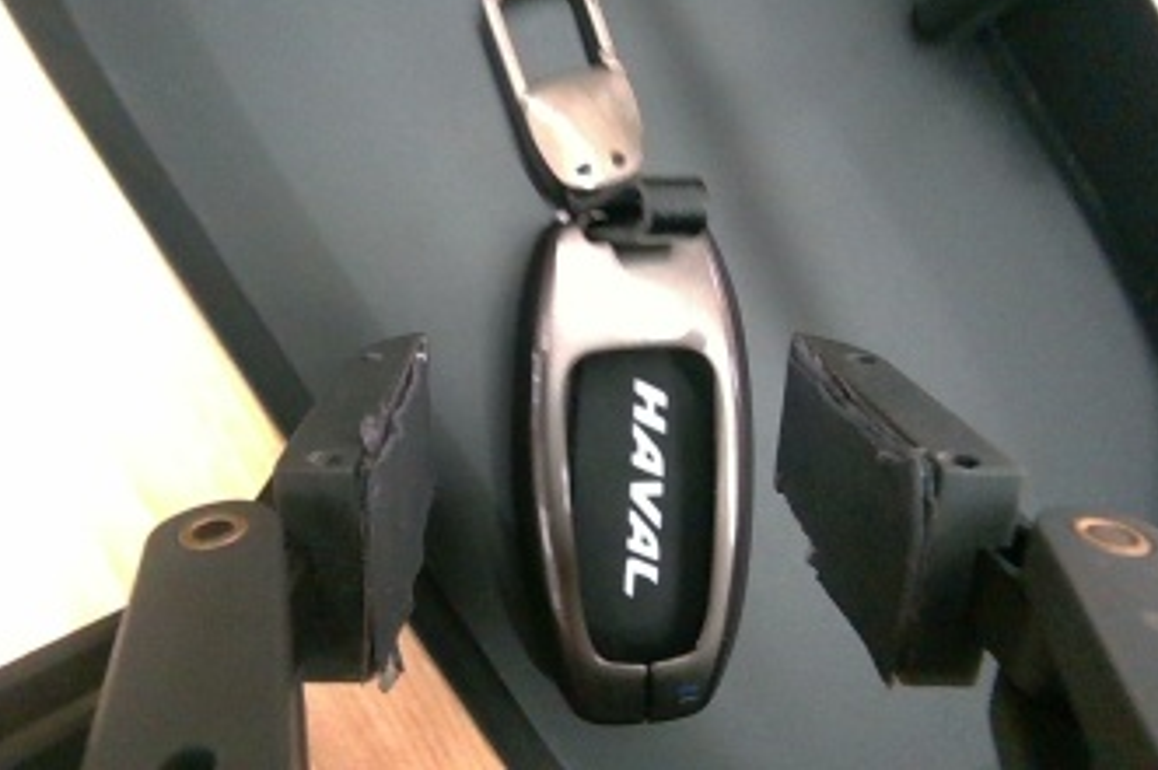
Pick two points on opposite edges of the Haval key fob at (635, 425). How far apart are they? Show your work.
Physical size ≈ 12.8 cm
Edges: (599, 17), (662, 717)
Apparent size = sqrt((662 - 599)^2 + (717 - 17)^2) = 703 px
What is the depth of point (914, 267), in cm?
15.0
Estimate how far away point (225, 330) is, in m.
0.137
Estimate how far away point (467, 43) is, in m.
0.142
